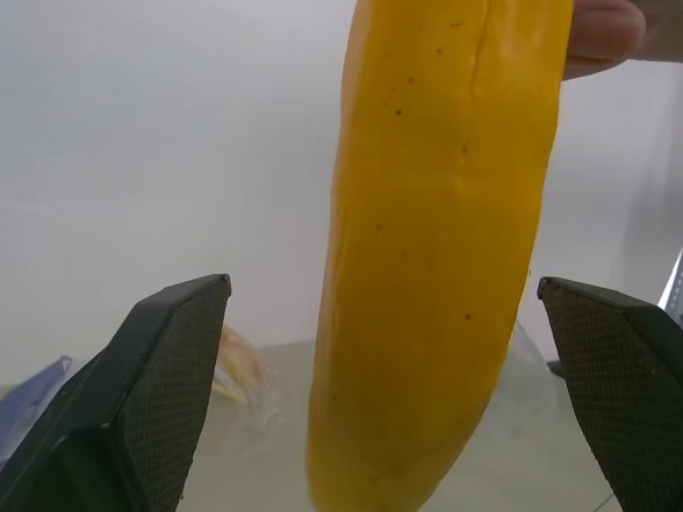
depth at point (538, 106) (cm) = 7.0
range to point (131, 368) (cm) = 6.3
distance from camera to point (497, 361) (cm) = 8.0
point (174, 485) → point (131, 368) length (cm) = 2.3
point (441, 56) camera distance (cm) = 6.6
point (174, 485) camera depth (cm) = 7.2
